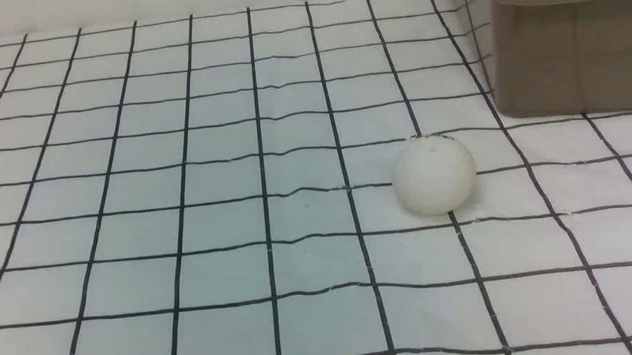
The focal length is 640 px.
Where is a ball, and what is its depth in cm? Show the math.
Pixel: (435, 175)
Endpoints: (434, 135), (434, 215)
Size in pixels = 215 − 135 = 80 px
Real size ≈ 4.0 cm
Depth = focal length × real size / size in pixels = 640 × 4.0 / 80 = 32.0 cm
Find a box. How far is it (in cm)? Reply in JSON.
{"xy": [583, 63], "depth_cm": 34.3}
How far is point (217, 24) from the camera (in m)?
0.525
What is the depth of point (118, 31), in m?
0.540
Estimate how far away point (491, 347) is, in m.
0.275
